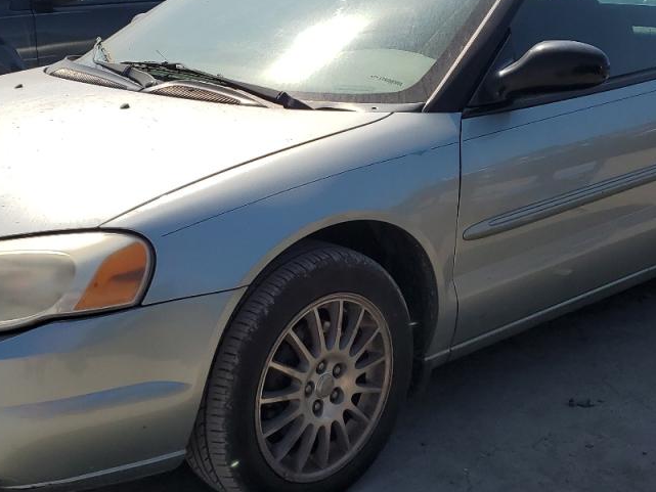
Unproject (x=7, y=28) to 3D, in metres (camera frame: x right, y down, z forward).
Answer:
(-1.86, -1.27, 6.06)

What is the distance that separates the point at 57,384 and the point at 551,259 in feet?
5.89

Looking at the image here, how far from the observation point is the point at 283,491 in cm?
277

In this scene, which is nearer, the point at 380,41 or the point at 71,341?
the point at 71,341

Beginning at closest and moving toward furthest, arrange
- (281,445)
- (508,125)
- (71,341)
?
(71,341)
(281,445)
(508,125)

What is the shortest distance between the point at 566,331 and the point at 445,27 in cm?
155

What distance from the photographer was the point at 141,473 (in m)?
2.52

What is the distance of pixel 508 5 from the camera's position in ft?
11.0

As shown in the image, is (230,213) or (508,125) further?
(508,125)

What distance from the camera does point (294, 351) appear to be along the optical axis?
2.74 metres

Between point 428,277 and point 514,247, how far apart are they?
0.38 m

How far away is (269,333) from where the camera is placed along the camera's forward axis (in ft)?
8.52

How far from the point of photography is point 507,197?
324 cm

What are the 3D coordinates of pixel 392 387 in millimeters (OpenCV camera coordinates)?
(183, 403, 3008)

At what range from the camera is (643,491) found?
10.1ft

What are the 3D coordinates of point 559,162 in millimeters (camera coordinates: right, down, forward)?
(738, -268, 3403)

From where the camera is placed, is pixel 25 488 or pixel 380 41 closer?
pixel 25 488

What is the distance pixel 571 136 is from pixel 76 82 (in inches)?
65.2

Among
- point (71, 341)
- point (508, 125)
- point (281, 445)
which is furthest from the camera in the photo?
point (508, 125)

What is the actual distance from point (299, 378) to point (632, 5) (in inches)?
85.5

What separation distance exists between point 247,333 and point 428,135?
0.87 metres

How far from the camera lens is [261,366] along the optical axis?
2606 millimetres

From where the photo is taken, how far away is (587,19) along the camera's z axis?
12.4 feet
